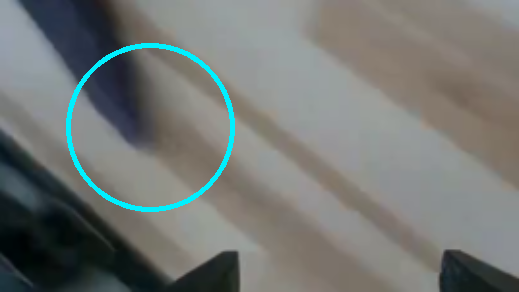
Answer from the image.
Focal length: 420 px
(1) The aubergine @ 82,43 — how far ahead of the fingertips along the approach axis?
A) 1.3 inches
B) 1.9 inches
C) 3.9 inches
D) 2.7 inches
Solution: C)
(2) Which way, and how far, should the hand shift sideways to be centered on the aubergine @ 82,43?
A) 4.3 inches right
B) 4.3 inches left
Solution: B)
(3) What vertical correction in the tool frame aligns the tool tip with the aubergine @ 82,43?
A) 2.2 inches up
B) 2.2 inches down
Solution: A)
